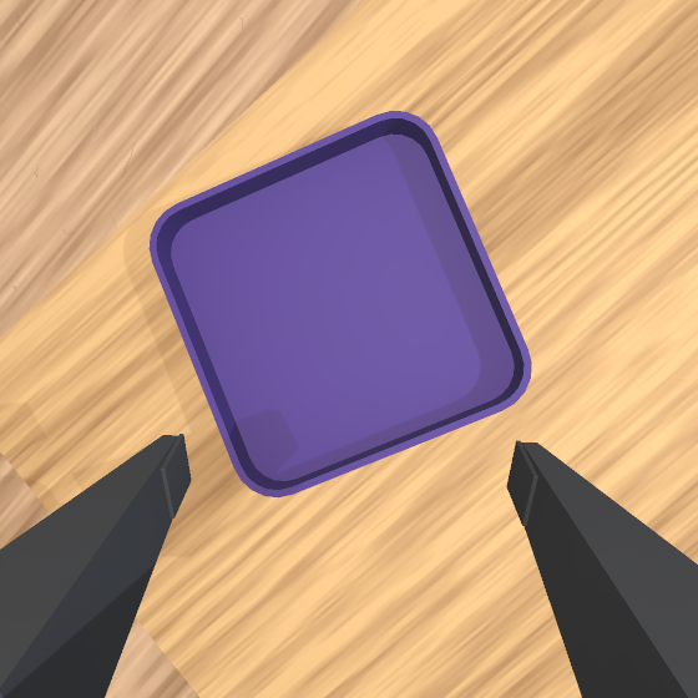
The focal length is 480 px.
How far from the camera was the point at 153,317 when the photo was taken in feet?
0.745

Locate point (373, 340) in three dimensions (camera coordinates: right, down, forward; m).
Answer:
(0.011, -0.004, 0.217)

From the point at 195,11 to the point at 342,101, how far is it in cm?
8.4

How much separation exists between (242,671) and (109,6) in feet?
1.055

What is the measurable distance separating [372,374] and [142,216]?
0.435ft

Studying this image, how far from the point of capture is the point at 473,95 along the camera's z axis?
0.218m

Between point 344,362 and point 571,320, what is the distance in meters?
0.103

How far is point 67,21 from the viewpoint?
9.17 inches

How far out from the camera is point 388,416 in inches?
8.49

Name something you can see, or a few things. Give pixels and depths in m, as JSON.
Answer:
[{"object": "tray", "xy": [339, 305], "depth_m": 0.218}]

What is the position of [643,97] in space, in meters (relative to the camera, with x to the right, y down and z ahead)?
(0.131, -0.112, 0.213)

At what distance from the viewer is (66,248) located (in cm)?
23.1

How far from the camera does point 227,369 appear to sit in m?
0.221

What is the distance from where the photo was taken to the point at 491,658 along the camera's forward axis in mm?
214

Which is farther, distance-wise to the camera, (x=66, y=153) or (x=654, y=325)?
(x=66, y=153)

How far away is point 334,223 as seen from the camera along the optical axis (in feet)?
0.718
